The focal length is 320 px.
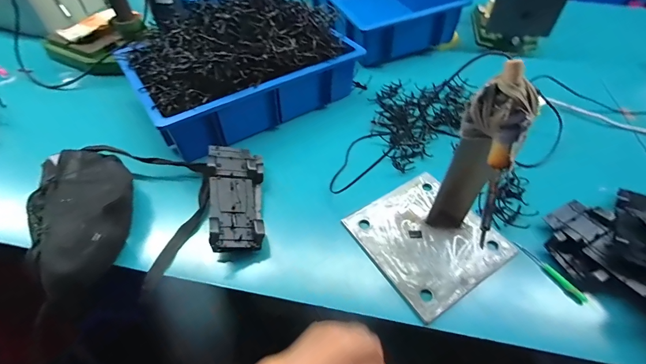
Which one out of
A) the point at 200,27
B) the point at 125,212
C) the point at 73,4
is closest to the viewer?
the point at 125,212

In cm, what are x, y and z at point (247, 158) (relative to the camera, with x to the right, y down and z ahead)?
(-13.5, -4.2, 57.6)

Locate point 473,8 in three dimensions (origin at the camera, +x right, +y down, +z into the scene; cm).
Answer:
(46.6, -53.6, 100.1)

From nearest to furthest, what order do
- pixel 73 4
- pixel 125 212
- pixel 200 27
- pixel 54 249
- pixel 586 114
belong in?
1. pixel 54 249
2. pixel 125 212
3. pixel 200 27
4. pixel 586 114
5. pixel 73 4

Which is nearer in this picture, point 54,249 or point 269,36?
point 54,249

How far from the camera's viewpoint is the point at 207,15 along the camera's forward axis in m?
0.635

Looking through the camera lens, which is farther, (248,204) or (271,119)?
(271,119)

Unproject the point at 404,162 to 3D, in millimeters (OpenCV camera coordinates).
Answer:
(156, -37, 617)

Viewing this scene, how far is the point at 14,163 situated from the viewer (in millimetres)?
805

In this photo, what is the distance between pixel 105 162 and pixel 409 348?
0.695 meters

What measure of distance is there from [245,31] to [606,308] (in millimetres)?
744

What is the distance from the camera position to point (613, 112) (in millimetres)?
715

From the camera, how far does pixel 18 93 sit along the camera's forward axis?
0.763 meters

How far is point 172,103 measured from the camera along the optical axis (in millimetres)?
563

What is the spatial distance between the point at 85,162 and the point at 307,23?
0.484 metres

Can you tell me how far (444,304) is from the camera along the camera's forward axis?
0.442 m

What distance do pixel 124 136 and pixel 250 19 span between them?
58.0 cm

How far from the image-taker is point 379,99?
29.58 inches

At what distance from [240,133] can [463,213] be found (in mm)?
431

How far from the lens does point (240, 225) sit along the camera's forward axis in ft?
1.625

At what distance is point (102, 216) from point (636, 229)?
788mm

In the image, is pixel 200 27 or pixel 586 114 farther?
pixel 586 114

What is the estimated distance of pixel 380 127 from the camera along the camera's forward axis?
675 millimetres
